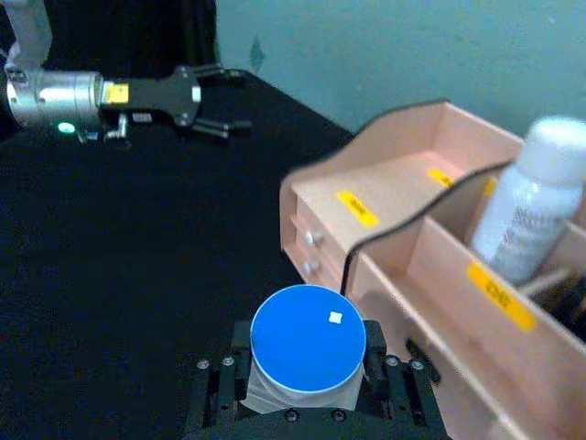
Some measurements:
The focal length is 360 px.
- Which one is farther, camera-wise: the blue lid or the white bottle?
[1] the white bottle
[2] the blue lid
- 1
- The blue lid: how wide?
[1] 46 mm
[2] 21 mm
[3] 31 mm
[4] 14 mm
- 1
